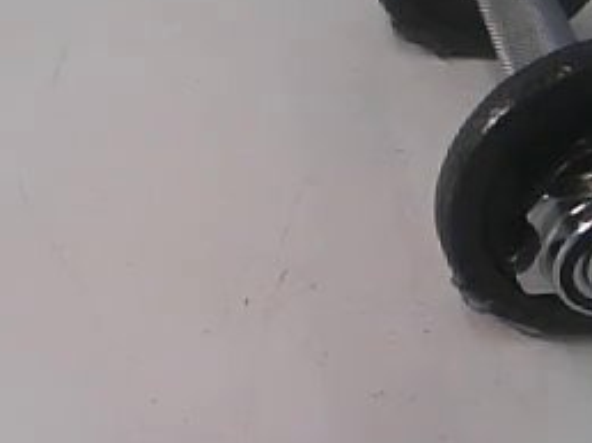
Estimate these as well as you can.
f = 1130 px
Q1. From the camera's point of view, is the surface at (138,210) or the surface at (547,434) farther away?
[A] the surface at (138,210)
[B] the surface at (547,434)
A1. A

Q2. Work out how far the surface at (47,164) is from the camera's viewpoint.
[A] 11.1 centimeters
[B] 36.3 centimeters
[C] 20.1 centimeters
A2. B

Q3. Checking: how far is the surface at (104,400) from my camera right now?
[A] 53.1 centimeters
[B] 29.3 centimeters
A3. B

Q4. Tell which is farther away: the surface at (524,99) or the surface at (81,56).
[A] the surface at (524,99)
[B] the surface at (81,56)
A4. B

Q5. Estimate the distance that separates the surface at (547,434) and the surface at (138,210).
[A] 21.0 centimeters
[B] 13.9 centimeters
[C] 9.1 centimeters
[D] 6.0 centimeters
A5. B

